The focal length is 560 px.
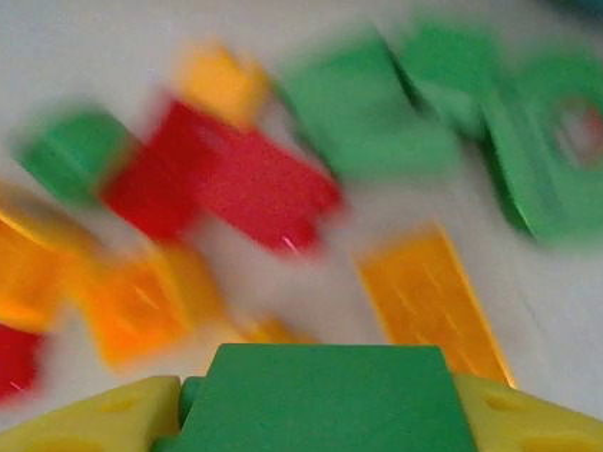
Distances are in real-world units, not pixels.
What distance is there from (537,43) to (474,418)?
0.166m

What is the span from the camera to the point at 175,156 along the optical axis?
199 millimetres

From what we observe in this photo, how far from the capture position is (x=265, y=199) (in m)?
0.183

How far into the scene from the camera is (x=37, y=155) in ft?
0.660

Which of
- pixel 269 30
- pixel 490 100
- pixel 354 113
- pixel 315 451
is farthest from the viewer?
pixel 269 30

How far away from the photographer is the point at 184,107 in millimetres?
197

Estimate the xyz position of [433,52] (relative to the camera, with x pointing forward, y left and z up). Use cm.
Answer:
(17.5, -4.2, 5.5)

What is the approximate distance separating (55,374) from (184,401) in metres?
0.171

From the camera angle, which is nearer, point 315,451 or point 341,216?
point 315,451

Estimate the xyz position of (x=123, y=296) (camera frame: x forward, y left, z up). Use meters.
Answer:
(0.181, 0.057, -0.022)

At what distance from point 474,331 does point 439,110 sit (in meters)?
0.070

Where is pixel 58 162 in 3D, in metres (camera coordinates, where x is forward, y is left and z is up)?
(0.199, 0.087, 0.023)

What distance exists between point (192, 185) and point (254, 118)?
0.037 m

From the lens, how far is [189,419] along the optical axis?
2.91 inches

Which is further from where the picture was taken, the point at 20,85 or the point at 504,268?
the point at 20,85

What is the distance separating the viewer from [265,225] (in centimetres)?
18.3

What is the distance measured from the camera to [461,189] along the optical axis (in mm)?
202

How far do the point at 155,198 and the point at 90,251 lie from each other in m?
0.037

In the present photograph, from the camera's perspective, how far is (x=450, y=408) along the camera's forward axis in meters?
0.077

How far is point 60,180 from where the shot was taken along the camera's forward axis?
7.84 inches

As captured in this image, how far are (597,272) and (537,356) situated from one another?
1.41 inches

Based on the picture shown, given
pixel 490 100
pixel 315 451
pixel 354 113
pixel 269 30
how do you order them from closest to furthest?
pixel 315 451 < pixel 490 100 < pixel 354 113 < pixel 269 30

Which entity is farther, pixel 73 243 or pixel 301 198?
pixel 73 243
